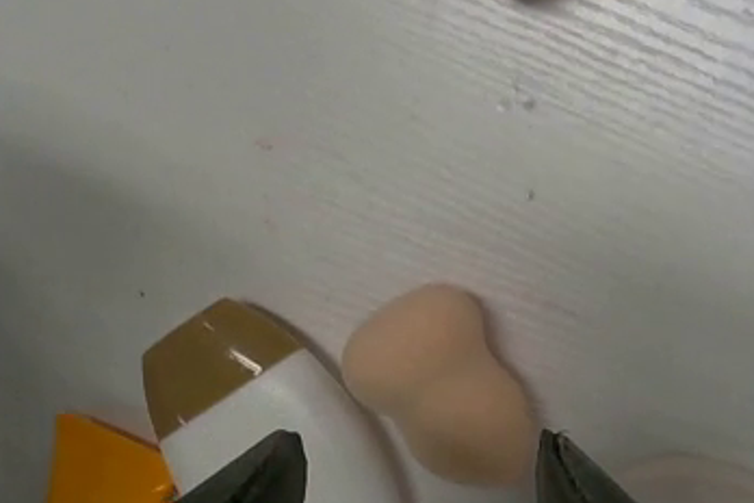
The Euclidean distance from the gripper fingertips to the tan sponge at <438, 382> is 5.9 centimetres.
